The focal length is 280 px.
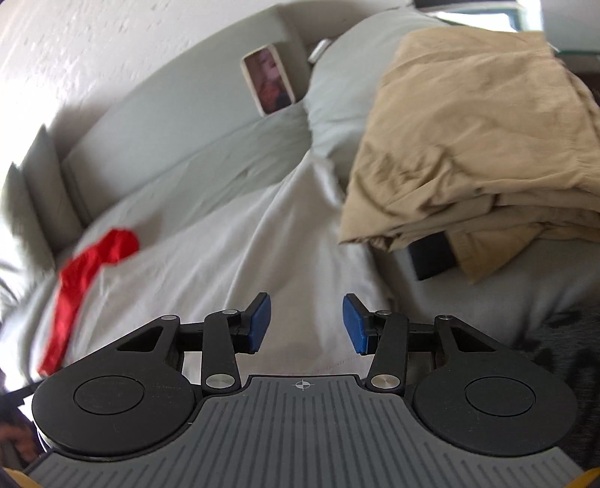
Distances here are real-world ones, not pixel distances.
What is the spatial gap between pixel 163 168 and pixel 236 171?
323 millimetres

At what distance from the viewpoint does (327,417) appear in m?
0.047

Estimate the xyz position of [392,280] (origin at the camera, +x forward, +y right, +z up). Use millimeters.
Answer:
(190, 62, -24)

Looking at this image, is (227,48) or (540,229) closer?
(540,229)

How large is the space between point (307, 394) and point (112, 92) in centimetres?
92.5

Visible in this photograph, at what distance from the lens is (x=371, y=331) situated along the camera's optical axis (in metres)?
0.094

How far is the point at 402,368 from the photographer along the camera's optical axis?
0.064 metres

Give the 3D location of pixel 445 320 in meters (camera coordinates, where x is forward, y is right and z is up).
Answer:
(0.088, 0.050, -0.026)

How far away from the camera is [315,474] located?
0.110ft

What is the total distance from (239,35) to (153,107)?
0.273 metres

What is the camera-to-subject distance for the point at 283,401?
0.052 meters

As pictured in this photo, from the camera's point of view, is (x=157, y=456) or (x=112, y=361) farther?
(x=112, y=361)

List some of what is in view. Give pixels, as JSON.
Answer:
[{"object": "red shirt", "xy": [83, 270]}, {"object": "white garment", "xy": [225, 255]}, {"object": "dark box", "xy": [431, 259]}]

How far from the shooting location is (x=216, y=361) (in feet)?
0.219

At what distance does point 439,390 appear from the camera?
5.2cm

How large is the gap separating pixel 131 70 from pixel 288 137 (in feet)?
1.798

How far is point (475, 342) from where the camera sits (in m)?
0.073
